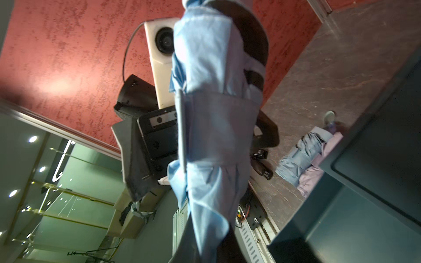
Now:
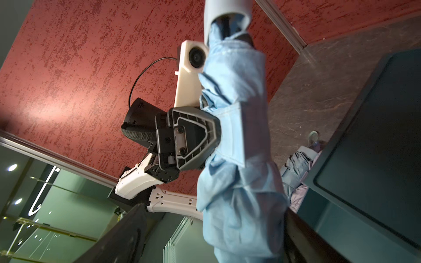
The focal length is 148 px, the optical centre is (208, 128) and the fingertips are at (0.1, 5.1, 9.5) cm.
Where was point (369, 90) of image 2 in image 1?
[412, 66]
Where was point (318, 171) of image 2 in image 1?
[337, 156]
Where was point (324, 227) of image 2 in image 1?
[336, 206]
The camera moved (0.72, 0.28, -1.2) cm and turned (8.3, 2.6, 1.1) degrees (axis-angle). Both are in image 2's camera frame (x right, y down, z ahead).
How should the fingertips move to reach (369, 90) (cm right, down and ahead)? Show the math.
Match in image 1: (412, 66)
Lens distortion: small, but non-square pixels can throw off triangulation
Depth ≈ 19.6 cm
Right of the camera ≈ 21.5 cm
Down from the camera ≈ -4.7 cm
From the fingertips = (right, down, depth) - fingertips = (21.5, -4.7, 19.6) - (0.1, 5.1, 9.5) = (21.4, -9.8, 10.1) cm
If I closed now, would that point be between the fingertips? no
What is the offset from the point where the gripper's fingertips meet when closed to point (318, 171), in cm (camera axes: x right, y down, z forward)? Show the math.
Match in image 1: (337, 156)
Lens distortion: small
Without the rotation = (337, 156) rotated by (-8.3, -2.6, -1.1) degrees = (331, 175)
Parallax in x = 331 - 318 = 13 px
Pixels from centre = 331 - 208 = 123 px
Depth = (focal length * move right - pixels from centre * move ahead) / parallax = (148 * 0.72 - 123 * (-1.2)) / 13 = (106.56 - (-147.6)) / 13 = 254.16 / 13 = 19.6 cm
Right of the camera ≈ 14.6 cm
Down from the camera ≈ 5.4 cm
From the fingertips = (right, down, depth) - fingertips = (14.6, 5.4, 19.6) - (0.1, 5.1, 9.5) = (14.5, 0.3, 10.1) cm
If I closed now, would that point be between the fingertips? no
